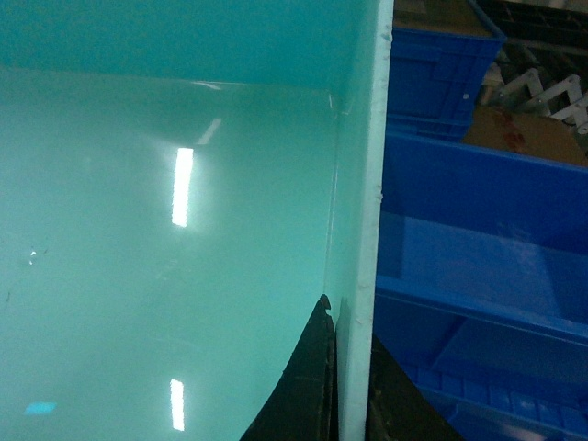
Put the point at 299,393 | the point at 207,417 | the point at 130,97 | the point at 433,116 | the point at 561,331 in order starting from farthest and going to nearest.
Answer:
the point at 433,116
the point at 561,331
the point at 130,97
the point at 207,417
the point at 299,393

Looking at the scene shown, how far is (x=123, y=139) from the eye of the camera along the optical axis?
18.9 cm

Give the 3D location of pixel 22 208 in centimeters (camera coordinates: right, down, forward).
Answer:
(-13.8, -1.0, 18.2)

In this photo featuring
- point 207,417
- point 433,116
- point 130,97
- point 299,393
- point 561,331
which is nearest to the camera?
point 299,393

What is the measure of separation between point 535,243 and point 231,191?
0.692 metres

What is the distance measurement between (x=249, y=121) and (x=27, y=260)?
0.127m

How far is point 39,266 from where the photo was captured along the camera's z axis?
17.5 cm

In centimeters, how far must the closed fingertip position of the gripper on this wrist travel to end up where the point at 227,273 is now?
8.0

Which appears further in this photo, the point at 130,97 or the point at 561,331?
the point at 561,331

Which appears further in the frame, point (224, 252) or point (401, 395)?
point (224, 252)

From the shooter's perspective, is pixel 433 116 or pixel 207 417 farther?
pixel 433 116

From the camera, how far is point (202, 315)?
165mm

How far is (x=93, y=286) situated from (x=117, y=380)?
0.146ft

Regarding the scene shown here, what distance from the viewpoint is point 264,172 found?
0.590 ft

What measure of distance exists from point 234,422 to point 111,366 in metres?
0.060

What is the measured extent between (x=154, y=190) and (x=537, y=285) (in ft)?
2.174

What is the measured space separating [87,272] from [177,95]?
100 mm

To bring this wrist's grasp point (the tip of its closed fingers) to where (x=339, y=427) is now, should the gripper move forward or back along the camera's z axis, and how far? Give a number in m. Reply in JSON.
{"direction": "back", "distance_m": 0.028}

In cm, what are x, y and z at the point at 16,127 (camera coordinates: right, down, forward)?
(-15.0, -5.4, 19.3)

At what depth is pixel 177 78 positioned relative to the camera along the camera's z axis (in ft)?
0.637

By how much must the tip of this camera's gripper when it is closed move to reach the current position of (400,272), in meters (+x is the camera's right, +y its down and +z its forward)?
(0.159, 0.051, 0.519)

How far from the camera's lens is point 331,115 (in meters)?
0.185

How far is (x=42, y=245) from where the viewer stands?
0.177 m

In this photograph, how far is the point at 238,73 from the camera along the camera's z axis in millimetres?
186

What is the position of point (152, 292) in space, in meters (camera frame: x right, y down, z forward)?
(-0.068, 0.030, 0.169)

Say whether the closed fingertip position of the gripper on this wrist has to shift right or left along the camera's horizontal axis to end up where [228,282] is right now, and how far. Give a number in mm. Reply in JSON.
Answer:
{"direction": "left", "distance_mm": 42}

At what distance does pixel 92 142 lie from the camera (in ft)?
0.621
